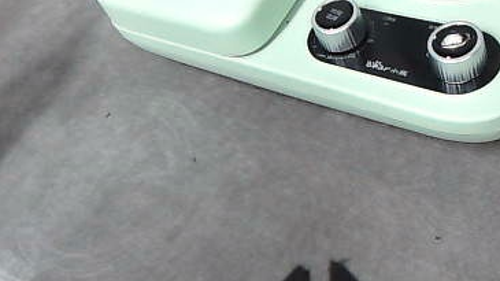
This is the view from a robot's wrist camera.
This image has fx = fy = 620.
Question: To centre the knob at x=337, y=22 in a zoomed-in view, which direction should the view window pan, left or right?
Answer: right

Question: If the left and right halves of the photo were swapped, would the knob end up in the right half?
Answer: no

